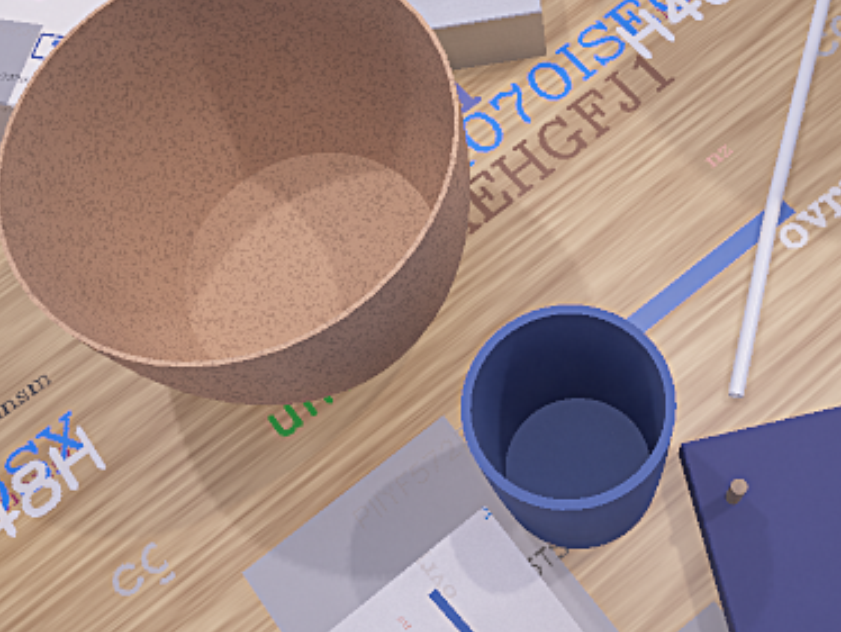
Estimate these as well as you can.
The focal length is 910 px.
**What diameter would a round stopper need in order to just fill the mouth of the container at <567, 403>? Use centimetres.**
4.8

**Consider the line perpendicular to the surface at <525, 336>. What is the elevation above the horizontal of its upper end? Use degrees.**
1

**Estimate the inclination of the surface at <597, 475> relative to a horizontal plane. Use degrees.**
0

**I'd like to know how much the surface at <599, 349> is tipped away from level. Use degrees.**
89

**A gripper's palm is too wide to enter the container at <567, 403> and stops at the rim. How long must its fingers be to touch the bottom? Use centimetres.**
6.5

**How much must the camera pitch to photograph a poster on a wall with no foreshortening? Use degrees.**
64

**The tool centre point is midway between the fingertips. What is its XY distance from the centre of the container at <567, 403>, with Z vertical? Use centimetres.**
7.3

